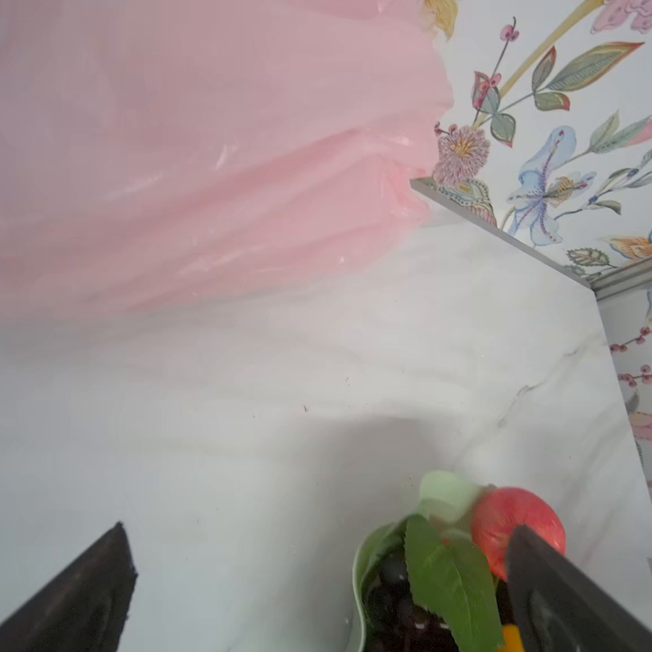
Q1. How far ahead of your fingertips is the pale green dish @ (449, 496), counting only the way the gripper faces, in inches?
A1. 5.4

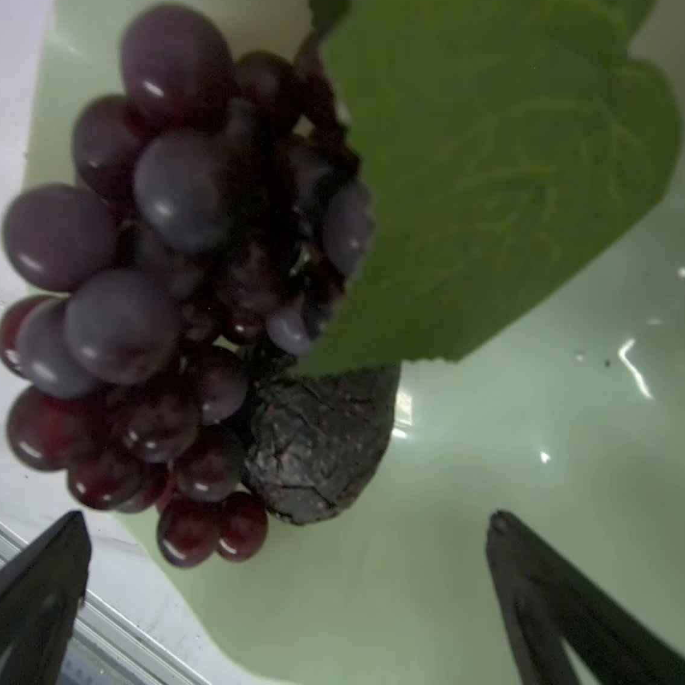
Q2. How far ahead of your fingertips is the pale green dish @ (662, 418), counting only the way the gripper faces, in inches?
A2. 1.4

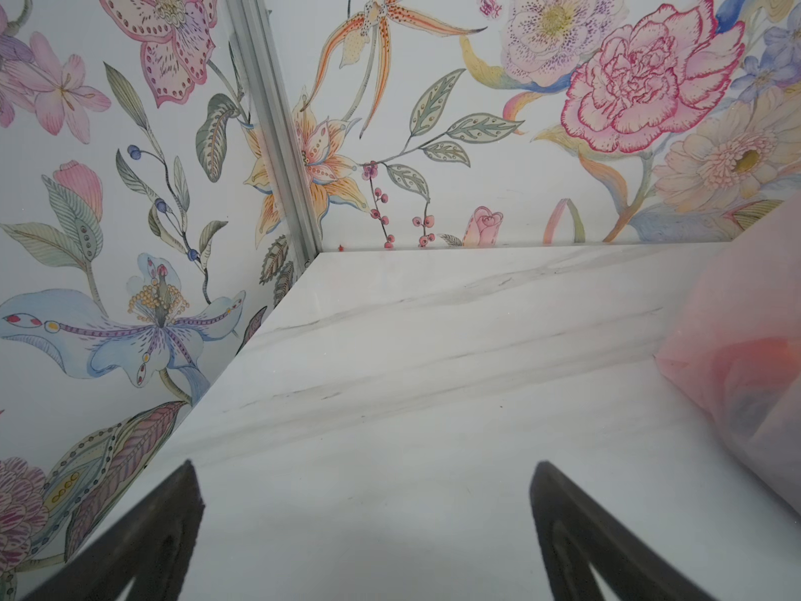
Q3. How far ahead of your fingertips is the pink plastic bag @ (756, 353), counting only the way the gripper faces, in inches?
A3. 3.7

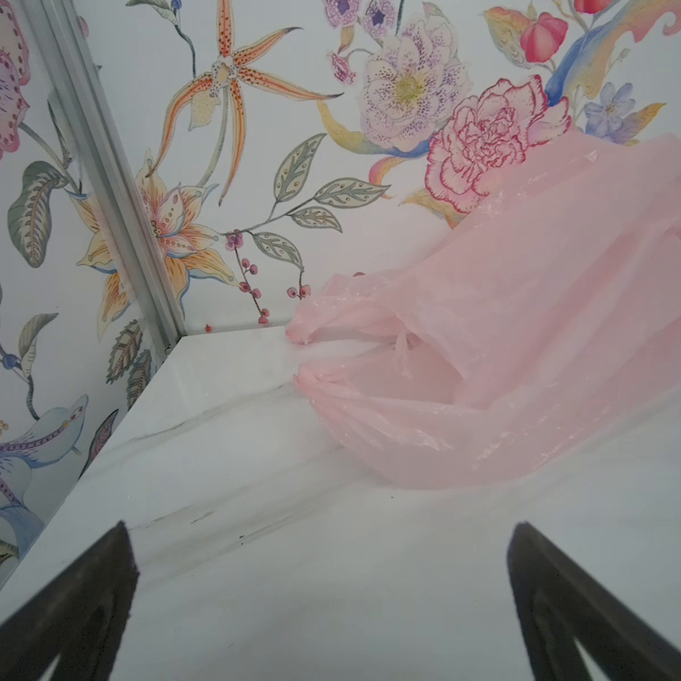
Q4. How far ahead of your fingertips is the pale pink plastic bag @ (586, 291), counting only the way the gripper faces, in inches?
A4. 6.2

